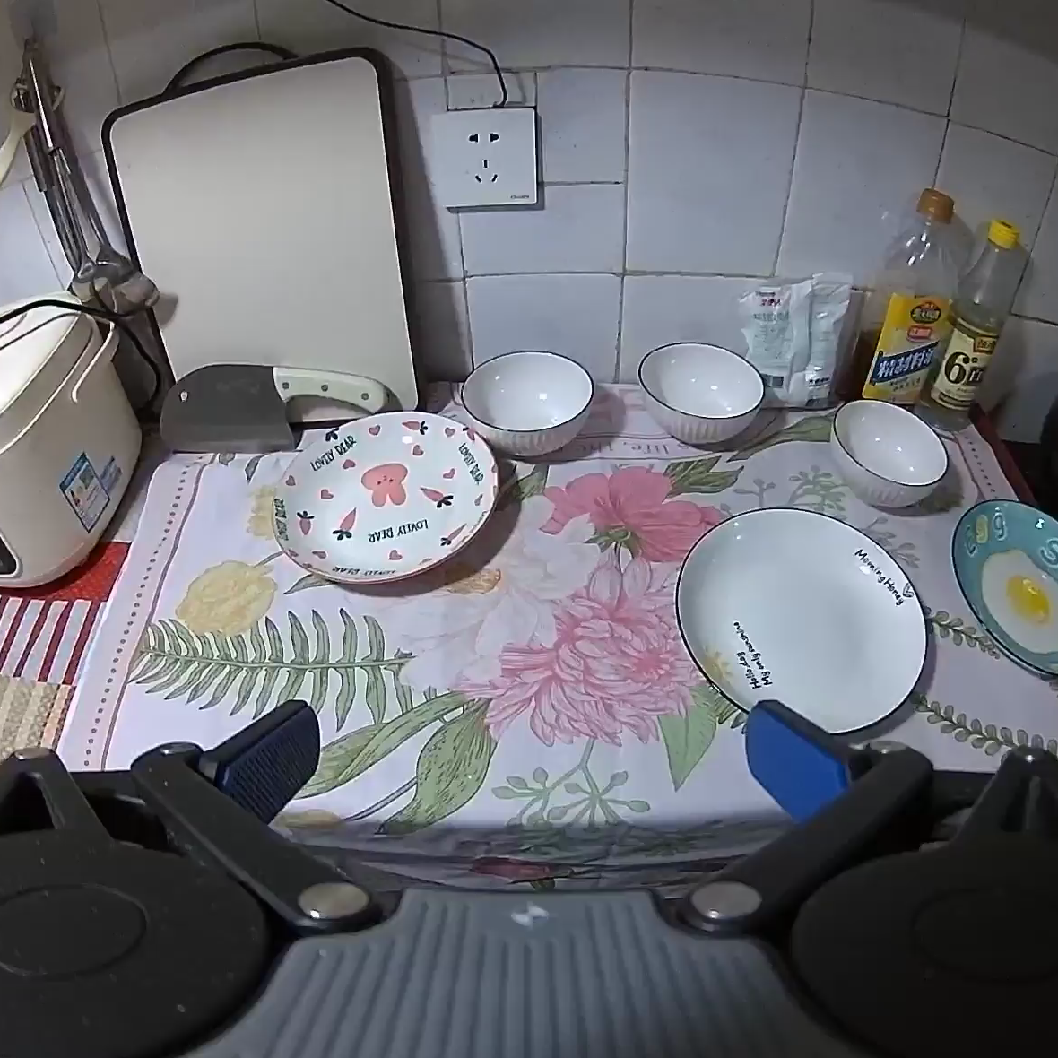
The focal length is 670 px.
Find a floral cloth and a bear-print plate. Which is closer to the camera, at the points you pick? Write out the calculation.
Floral cloth: at (520, 719), depth ~ 45.4 cm
Bear-print plate: at (376, 505), depth ~ 57.7 cm
Depths: 45.4 < 57.7
Closer to the camera: floral cloth
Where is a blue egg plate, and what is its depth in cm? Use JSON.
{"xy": [999, 525], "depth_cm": 52.3}
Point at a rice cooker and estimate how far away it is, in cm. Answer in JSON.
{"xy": [13, 444], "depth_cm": 42.5}
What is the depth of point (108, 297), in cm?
50.8
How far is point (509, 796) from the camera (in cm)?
41.9
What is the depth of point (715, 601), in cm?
49.0
